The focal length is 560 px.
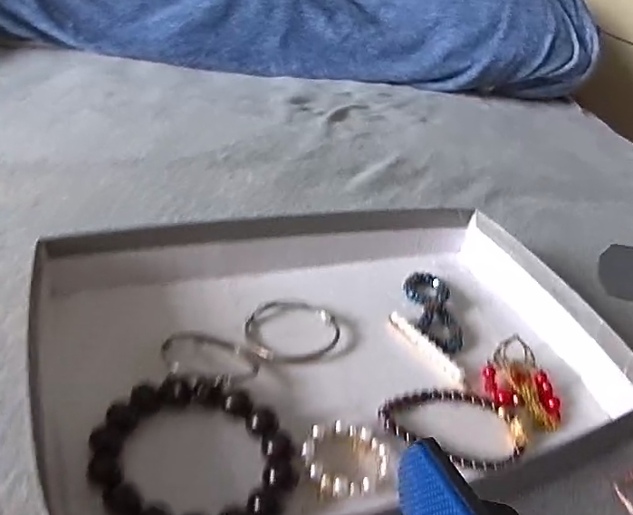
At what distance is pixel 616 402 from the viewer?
277 mm

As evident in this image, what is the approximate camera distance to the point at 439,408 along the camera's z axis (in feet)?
0.863

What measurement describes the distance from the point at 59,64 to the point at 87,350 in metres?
0.646

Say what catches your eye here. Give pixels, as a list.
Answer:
- black bead bracelet (191,463)
- shallow white cardboard tray (55,391)
- pearl ring (345,461)

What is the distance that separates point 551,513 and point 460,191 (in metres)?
0.361

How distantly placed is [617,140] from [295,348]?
89.4 cm

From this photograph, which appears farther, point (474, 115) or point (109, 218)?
point (474, 115)

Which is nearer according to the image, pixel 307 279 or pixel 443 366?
pixel 443 366

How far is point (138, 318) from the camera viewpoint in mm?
278

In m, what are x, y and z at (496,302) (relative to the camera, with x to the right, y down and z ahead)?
(0.120, 0.027, 0.354)

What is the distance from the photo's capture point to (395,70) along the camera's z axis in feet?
3.094

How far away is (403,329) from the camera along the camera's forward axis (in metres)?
0.304

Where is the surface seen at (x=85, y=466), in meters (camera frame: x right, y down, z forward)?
(-0.087, 0.081, 0.191)

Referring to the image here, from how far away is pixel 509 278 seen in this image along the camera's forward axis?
1.182ft

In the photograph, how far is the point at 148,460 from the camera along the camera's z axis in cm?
20.4

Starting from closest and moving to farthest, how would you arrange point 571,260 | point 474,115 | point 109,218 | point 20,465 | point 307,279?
point 20,465 → point 307,279 → point 109,218 → point 571,260 → point 474,115

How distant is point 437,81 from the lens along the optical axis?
0.955 meters

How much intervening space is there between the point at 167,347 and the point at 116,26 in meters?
0.765
